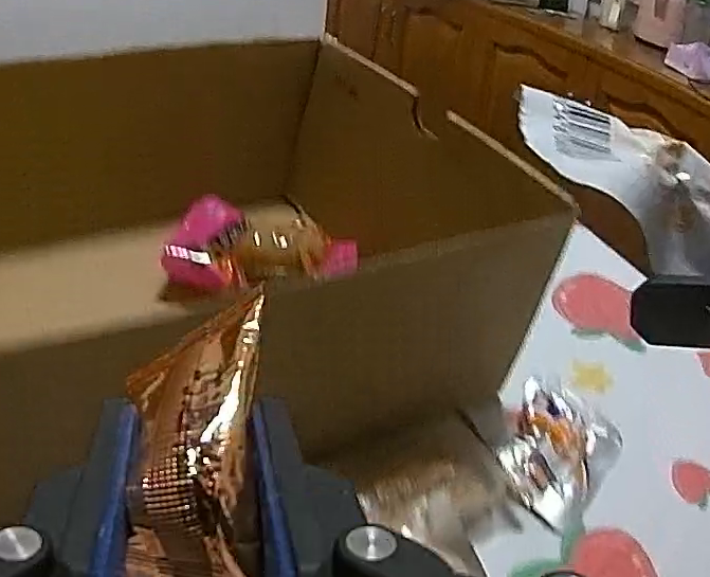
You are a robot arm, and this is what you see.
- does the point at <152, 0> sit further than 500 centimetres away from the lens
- Nope
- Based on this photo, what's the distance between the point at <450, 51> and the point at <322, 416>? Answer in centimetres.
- 171.6 centimetres
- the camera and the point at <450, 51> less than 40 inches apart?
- Nope
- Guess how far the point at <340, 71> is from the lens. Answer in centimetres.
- 40.5 centimetres
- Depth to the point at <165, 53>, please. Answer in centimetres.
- 36.7 centimetres
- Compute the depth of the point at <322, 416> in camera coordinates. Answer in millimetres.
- 262 millimetres
